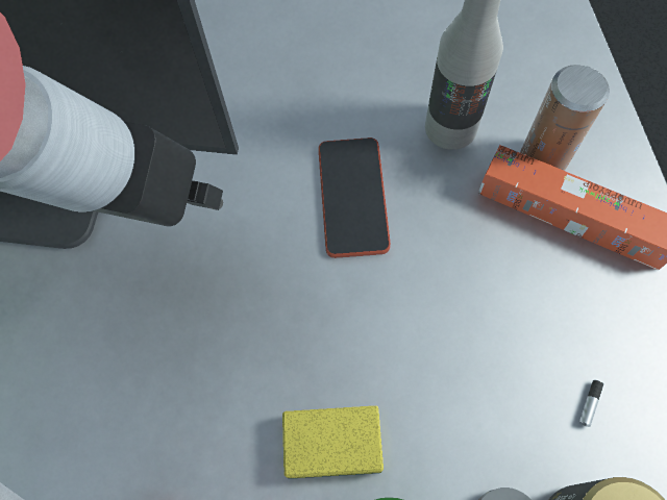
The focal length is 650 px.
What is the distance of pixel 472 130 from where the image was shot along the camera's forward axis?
2.319 ft

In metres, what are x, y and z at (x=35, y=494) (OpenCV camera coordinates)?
(-0.275, 0.226, 0.599)

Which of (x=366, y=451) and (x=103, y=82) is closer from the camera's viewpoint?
(x=103, y=82)

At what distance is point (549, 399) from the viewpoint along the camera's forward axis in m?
0.620

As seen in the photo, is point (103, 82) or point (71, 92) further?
point (103, 82)

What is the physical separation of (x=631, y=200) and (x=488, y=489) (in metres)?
0.317

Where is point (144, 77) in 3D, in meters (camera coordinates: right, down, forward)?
(-0.154, -0.140, 0.528)

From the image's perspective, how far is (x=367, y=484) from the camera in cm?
59.5

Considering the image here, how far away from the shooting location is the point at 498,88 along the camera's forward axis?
2.504 feet

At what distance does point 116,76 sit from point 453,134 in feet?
1.163

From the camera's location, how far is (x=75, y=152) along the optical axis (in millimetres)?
368

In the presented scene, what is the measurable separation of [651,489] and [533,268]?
24.8 cm

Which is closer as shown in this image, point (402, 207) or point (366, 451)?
point (366, 451)

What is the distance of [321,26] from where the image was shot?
80.6 centimetres

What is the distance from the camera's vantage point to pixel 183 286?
675mm

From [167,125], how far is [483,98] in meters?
0.312

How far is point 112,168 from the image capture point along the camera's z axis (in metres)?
0.402
